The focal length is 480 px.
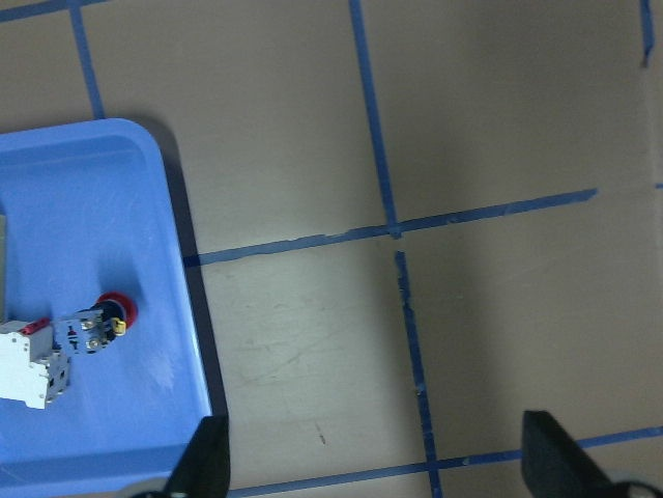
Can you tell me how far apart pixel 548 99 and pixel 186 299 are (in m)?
0.359

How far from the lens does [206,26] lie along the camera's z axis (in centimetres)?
41.1

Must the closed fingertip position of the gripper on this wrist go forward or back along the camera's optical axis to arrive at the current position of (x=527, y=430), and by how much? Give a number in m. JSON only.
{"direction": "back", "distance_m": 0.020}

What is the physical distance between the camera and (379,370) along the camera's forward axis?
45.9cm

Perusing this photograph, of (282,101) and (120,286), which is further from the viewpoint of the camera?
(120,286)

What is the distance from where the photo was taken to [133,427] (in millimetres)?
469

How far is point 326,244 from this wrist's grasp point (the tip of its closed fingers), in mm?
287

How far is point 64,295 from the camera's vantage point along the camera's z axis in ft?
1.473

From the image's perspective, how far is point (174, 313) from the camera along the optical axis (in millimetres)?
449

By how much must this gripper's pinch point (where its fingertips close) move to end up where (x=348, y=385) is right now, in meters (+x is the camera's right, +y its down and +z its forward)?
(0.001, 0.072, 0.301)

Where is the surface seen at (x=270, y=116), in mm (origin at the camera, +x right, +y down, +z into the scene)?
(-56, -118, 422)

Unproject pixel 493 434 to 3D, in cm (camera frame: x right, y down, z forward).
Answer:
(15.5, 17.8, 46.8)

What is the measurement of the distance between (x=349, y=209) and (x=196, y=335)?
0.177 m

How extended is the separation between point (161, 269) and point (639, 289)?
44.2 centimetres

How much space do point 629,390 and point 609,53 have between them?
310 millimetres

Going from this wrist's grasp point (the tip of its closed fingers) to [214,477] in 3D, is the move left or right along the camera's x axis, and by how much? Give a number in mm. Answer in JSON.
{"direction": "left", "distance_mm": 45}

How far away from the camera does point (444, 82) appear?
1.363 ft

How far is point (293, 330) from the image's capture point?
0.454m

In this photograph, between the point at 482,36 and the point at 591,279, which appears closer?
the point at 482,36

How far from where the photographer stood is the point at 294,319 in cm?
45.2

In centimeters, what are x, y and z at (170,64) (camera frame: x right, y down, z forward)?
(-14.2, -16.1, 41.6)

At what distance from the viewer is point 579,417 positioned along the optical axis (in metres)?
0.464

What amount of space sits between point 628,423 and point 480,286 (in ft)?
0.666

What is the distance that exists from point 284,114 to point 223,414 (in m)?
0.290

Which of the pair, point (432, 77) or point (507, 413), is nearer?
point (432, 77)
